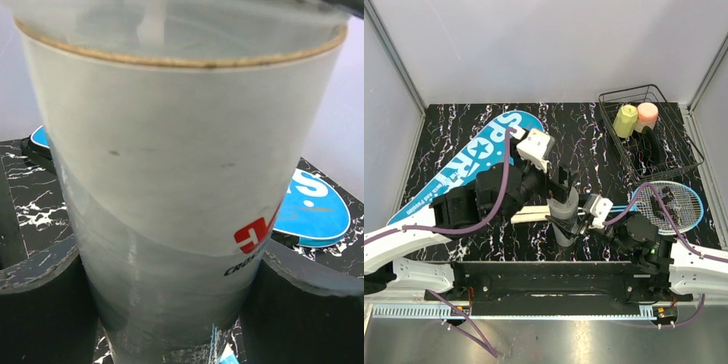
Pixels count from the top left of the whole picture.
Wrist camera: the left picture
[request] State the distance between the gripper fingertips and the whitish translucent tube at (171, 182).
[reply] 97 mm.
